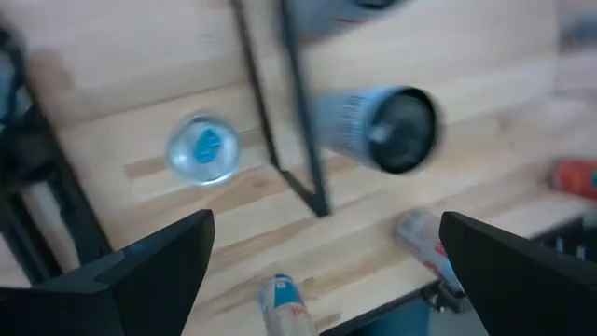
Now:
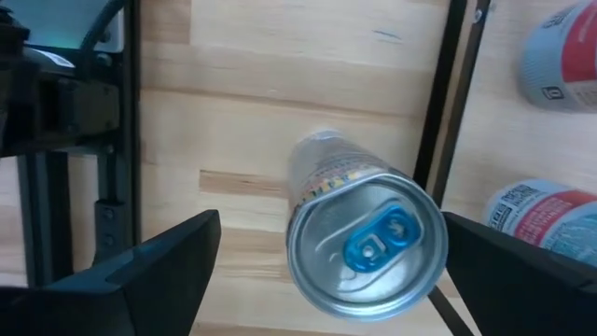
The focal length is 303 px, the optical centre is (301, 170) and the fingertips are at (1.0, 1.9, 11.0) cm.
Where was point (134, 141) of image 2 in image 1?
[68, 164]
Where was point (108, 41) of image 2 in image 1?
[19, 106]
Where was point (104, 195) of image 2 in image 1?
[63, 207]
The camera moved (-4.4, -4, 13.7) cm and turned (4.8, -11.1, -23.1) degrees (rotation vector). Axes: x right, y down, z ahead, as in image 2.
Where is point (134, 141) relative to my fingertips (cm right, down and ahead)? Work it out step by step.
Same point in image 1: (68, 164)
Lens distortion: small, but the shift is too small to rely on once the turn is undone
Estimated depth: about 21.3 cm
Right of the camera = (x - centre x) * depth / focal length = (134 - 301) * 21.3 / 303 = -11.7 cm
Down from the camera = (y - centre y) * depth / focal length = (141 - 170) * 21.3 / 303 = -2.0 cm
From the fingertips = (right, down, depth) - fingertips = (-11.7, -2.0, 21.3) - (1.0, 1.9, 11.0) = (-12.7, -3.9, 10.3) cm
Is that point where the fingertips would close? no
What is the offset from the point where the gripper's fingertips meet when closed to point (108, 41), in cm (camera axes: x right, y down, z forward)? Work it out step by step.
Same point in image 1: (19, 106)
Lens distortion: small
Corrected for the turn = (19, 106) rotated by (-4.8, 11.1, 23.1) degrees = (150, 59)
Disparity in x = 150 - 108 = 42 px
Pixels from centre = 150 - 301 = -151 px
Depth = (focal length * move right - pixels from centre * move ahead) / disparity = (303 * (-4.4) - (-151) * 13.7) / 42 = (-1333.2 - (-2068.7)) / 42 = 735.5 / 42 = 17.5 cm
Right of the camera = (x - centre x) * depth / focal length = (108 - 301) * 17.5 / 303 = -11.1 cm
Down from the camera = (y - centre y) * depth / focal length = (41 - 170) * 17.5 / 303 = -7.5 cm
From the fingertips = (right, down, depth) - fingertips = (-11.1, -7.5, 17.5) - (1.0, 1.9, 11.0) = (-12.1, -9.4, 6.5) cm
Is that point where the fingertips would close? no
